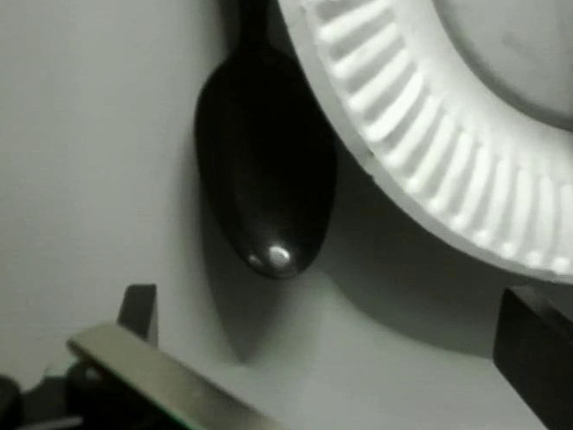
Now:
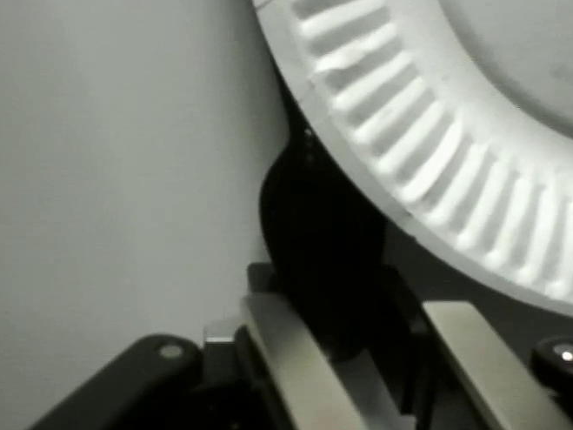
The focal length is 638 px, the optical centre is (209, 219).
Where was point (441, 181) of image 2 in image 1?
[401, 127]
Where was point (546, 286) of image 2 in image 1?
[474, 234]
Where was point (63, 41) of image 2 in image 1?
out of view
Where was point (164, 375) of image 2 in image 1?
on the gripper
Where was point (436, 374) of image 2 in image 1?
on the gripper
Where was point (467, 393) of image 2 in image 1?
on the gripper
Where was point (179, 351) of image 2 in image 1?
on the gripper
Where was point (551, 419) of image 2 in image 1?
on the gripper
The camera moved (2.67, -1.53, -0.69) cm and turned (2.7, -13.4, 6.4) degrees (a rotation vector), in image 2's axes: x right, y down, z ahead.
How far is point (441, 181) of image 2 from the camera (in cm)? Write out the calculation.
In image 1: (401, 127)
Lens distortion: small
Without the rotation = (401, 127) rotated by (-2.7, 13.4, -6.4) degrees = (566, 118)
Parallax in x = 566 - 441 = 125 px
Pixels from centre = 566 - 209 = 357 px
Depth = (focal length * move right - pixels from centre * move ahead) / parallax = (638 * 2.67 - 357 * (-0.69)) / 125 = (1703.46 - (-246.33)) / 125 = 1949.79 / 125 = 15.6 cm
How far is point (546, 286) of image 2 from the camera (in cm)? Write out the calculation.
In image 1: (474, 234)
Lens distortion: small
Without the rotation = (474, 234) rotated by (-2.7, 13.4, -6.4) degrees = (674, 225)
Parallax in x = 674 - 546 = 128 px
Pixels from centre = 674 - 209 = 465 px
Depth = (focal length * move right - pixels from centre * move ahead) / parallax = (638 * 2.67 - 465 * (-0.69)) / 128 = (1703.46 - (-320.85)) / 128 = 2024.31 / 128 = 15.8 cm
